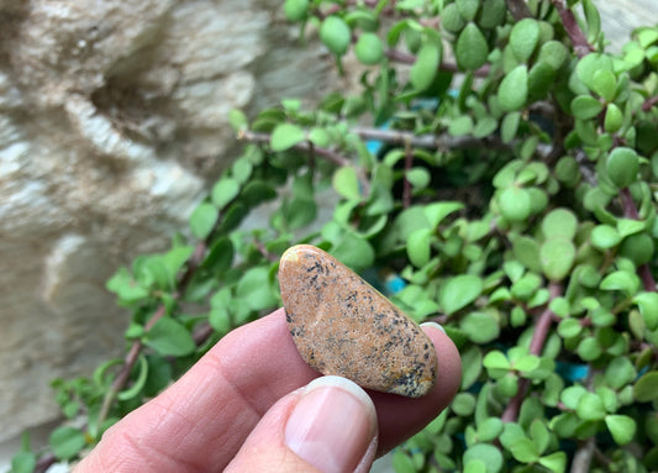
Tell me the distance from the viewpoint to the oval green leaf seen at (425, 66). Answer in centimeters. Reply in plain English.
27.4 cm, roughly.
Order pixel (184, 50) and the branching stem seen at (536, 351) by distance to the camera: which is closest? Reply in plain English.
The branching stem seen at (536, 351) is nearer.
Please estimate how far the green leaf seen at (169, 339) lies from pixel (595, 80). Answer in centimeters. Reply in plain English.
approx 14.5 cm
